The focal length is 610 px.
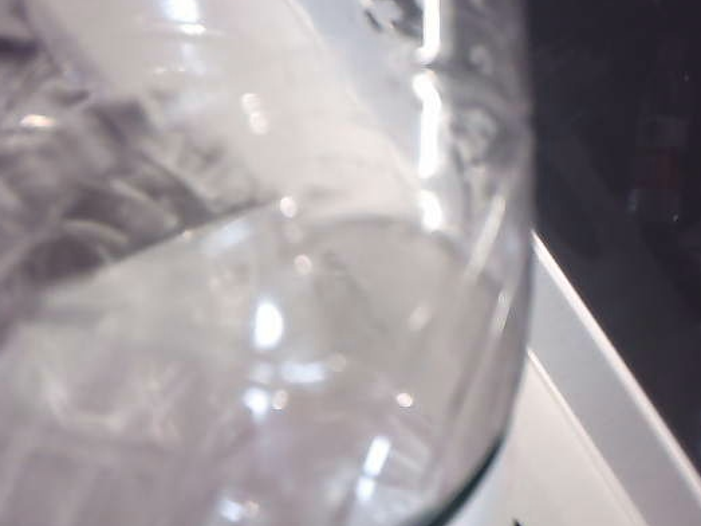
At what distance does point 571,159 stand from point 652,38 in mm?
92

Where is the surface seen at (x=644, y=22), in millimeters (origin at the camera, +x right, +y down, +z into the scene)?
(192, -158, 391)

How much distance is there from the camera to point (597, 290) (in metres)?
0.447

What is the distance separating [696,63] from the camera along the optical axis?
0.382 meters

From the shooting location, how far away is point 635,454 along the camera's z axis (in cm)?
44.4

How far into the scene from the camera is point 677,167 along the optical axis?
401 millimetres

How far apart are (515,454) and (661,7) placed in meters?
0.300

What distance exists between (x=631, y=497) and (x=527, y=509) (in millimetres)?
153

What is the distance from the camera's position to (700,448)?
17.23 inches

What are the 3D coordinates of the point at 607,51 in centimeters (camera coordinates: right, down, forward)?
(17.4, -14.3, 40.6)

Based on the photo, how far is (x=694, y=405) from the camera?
1.417ft

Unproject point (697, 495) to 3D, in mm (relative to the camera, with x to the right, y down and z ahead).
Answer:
(252, 169, 432)

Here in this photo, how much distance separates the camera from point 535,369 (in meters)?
0.463

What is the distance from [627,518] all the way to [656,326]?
0.484 feet

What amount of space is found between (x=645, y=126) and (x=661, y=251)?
0.087 m

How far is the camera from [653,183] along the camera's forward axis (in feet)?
1.348

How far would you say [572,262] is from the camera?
45.0 centimetres
